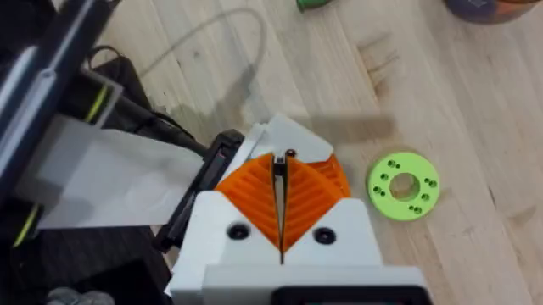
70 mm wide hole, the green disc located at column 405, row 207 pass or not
No.
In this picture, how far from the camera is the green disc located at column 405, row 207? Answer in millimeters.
402 mm.
